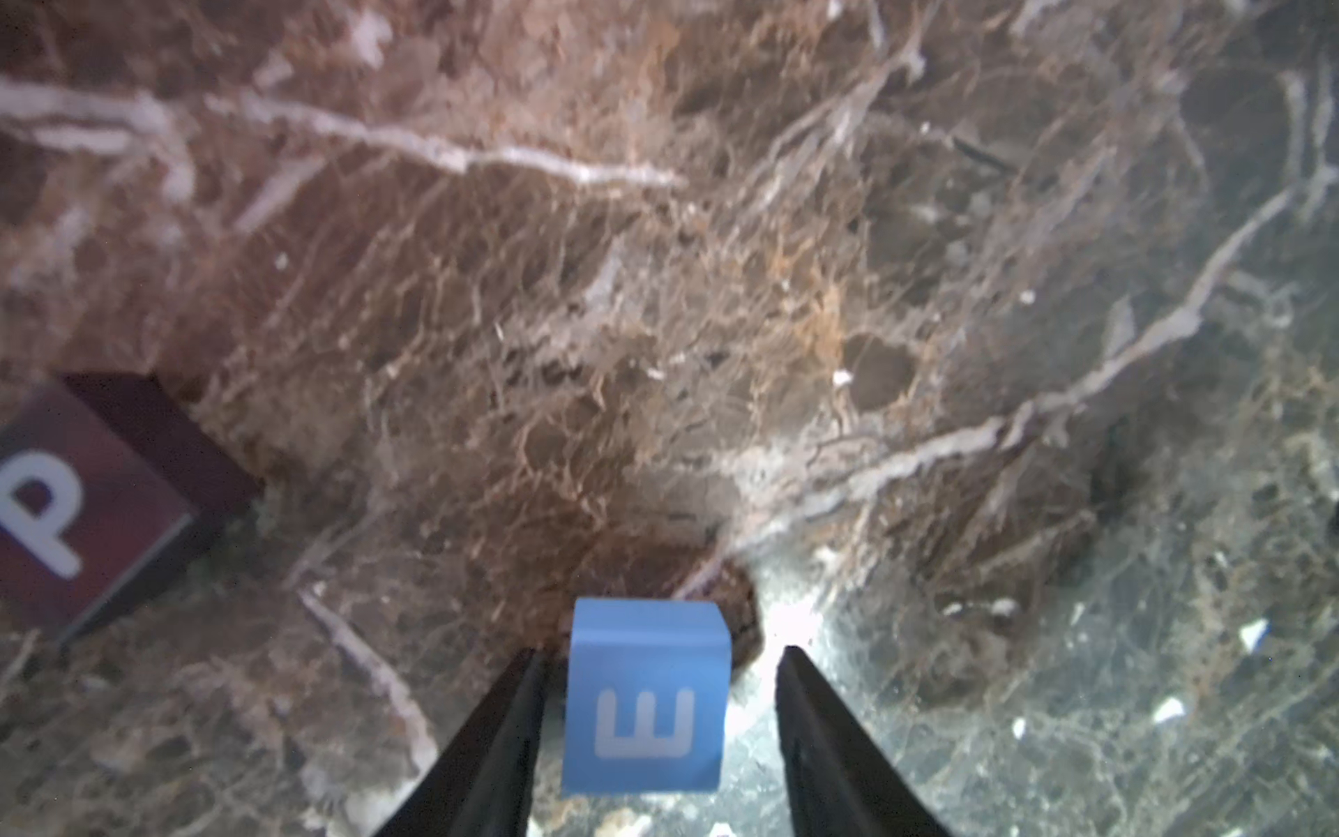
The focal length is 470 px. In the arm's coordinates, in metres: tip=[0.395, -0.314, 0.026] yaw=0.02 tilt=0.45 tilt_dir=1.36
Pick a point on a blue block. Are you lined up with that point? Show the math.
Blue block: pixel (648, 675)
Going straight down, the gripper lands at: (658, 672)
Error right in the image ≈ -0.002 m
Error up in the image ≈ 0.005 m
Image right, in the arm's axes = (cos(yaw), sin(yaw)) = (cos(0.02), sin(0.02)) = (1.000, 0.020)
Image up, in the arm's axes = (-sin(yaw), cos(yaw)) = (-0.020, 1.000)
Move = error right × image right + error up × image up = -0.002 × (1.000, 0.020) + 0.005 × (-0.020, 1.000) = (-0.002, 0.005) m
Target = tip + move = (0.395, -0.314) + (-0.002, 0.005) = (0.393, -0.309) m
Length of the move = √((-0.002)² + 0.005²) = 0.005 m
Lined up (within 0.02 m)? 0.005 < 0.02, so yes
